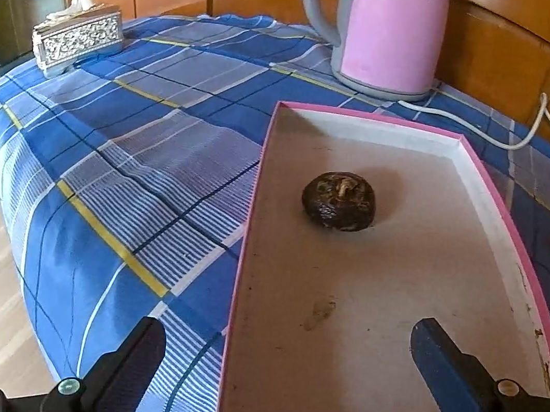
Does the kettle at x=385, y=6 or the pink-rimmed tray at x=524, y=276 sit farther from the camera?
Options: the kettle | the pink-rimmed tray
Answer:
the kettle
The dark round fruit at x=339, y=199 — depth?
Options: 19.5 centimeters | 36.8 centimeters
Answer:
19.5 centimeters
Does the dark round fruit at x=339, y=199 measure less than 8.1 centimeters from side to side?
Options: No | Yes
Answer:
Yes
